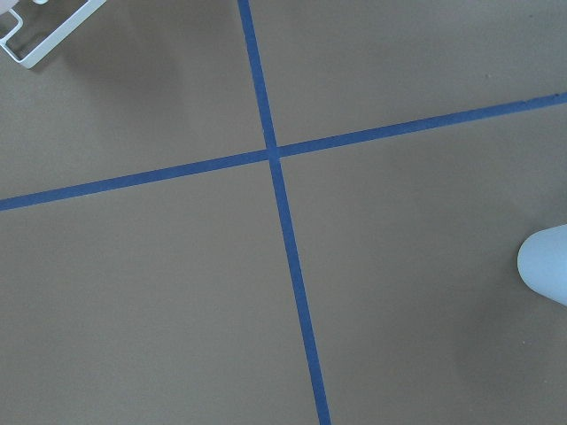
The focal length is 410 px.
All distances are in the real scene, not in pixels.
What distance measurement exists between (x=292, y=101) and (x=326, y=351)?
0.740ft

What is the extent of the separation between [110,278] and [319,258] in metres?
0.187

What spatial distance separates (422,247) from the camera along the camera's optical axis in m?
0.368

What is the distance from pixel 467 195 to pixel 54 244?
37.2 cm

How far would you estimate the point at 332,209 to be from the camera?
0.369m

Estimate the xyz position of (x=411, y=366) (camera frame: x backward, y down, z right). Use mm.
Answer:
(-363, 134, 112)

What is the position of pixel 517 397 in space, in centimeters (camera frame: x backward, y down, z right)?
(-36.2, 16.2, 20.7)

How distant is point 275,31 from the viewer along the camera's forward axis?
1.234 ft

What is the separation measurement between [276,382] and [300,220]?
0.474ft

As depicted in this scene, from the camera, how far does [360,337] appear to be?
1.196ft

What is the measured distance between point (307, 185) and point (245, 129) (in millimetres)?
75

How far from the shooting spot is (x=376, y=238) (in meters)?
0.368

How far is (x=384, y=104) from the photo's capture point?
1.225 ft

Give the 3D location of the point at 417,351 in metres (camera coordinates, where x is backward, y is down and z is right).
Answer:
(-0.364, 0.120, 0.118)

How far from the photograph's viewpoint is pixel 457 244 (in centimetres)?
36.8

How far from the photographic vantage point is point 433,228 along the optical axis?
36.8 cm

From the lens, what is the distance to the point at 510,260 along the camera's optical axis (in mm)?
367

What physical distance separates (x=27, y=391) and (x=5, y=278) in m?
0.102
